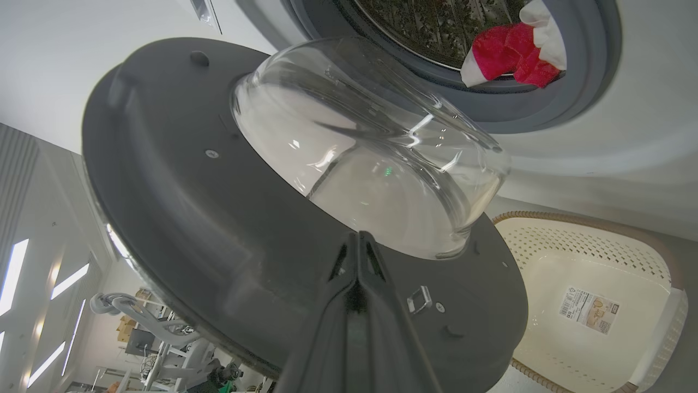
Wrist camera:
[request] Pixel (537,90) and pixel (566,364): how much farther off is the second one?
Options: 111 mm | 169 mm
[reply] 111 mm
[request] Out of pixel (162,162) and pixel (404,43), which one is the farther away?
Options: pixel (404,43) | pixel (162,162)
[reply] pixel (404,43)
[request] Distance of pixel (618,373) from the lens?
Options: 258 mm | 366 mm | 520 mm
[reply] 366 mm
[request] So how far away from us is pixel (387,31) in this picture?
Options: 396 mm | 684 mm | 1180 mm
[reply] 396 mm
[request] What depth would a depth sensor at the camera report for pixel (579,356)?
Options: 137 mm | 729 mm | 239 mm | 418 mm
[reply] 418 mm
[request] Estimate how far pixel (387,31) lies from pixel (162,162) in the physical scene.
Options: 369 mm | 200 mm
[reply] 369 mm
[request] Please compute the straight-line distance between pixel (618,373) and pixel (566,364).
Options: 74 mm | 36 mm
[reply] 74 mm
